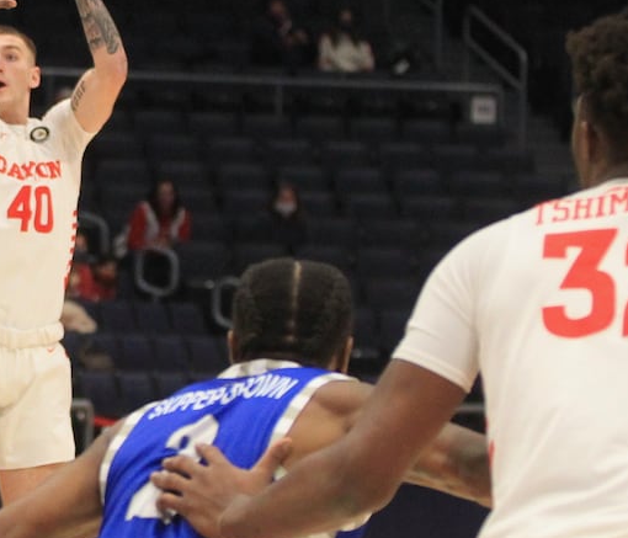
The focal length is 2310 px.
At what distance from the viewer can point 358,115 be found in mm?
21406

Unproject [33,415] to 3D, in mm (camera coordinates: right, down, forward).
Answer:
(-841, 440, 6921)

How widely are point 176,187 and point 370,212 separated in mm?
1605

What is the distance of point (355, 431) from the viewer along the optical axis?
3.09 m

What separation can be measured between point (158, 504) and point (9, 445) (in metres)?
3.63

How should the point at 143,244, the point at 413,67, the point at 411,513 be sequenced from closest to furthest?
the point at 411,513
the point at 143,244
the point at 413,67

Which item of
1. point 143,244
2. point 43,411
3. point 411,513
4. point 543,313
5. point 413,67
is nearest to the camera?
point 543,313

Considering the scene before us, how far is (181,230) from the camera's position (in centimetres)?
1744

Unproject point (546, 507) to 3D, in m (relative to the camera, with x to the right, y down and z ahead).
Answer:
(0.29, 0.30, 2.92)

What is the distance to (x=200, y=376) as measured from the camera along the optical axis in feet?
50.9

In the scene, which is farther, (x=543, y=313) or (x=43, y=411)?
(x=43, y=411)

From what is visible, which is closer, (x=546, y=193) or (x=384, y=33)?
(x=546, y=193)

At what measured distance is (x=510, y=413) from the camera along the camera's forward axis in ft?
9.82

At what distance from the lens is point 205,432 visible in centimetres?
343

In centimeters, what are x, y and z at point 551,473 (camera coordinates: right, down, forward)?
(30, 26, 293)

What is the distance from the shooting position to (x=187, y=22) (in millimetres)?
22106

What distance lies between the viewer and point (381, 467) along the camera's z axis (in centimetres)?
307

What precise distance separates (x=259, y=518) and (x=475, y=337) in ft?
1.36

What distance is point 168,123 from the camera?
64.8ft

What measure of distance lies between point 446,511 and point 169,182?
422 centimetres

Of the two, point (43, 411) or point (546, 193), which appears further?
point (546, 193)

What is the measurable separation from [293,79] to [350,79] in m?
0.76

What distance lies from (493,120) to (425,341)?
18598 millimetres
